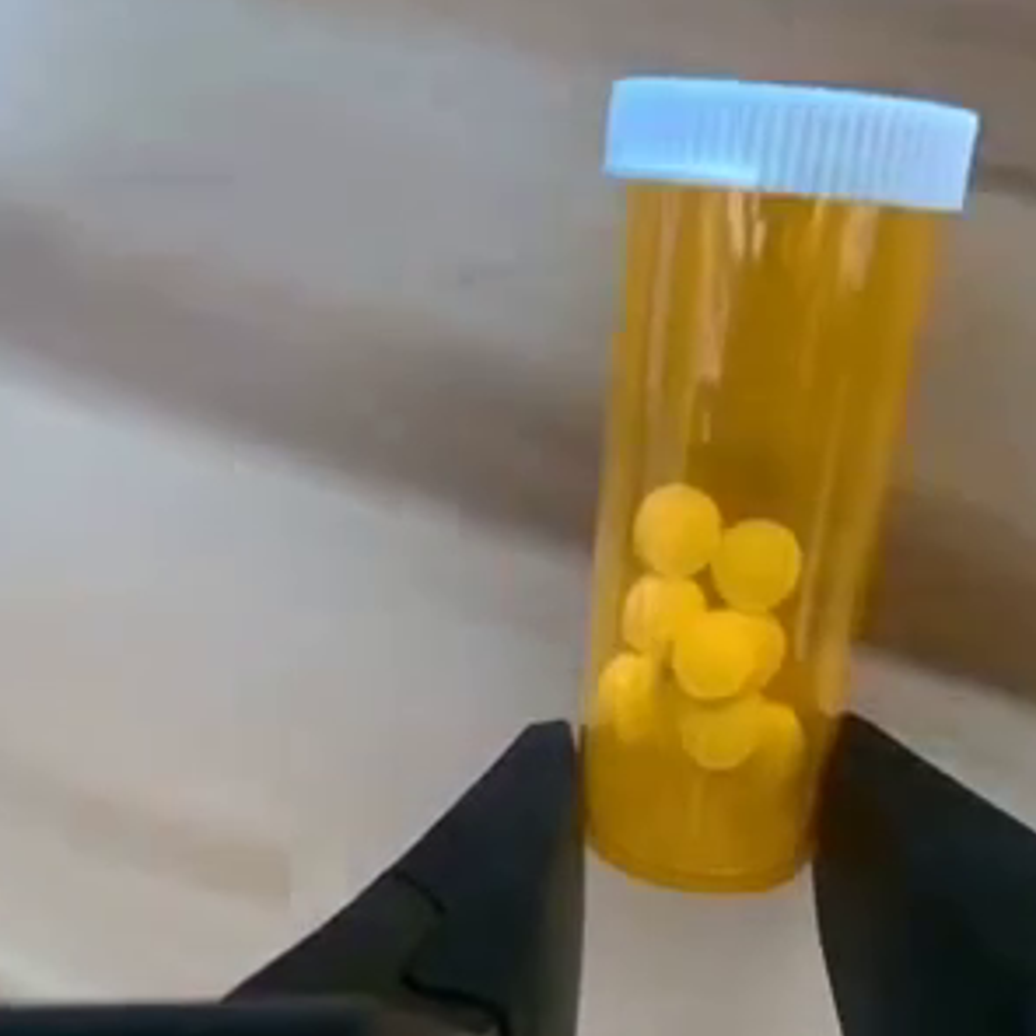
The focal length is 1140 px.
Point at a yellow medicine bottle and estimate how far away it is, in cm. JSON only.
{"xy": [764, 505], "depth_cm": 8.9}
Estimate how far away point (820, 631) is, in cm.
9.3
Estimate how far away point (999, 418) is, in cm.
10.1
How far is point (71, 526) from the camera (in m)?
0.127
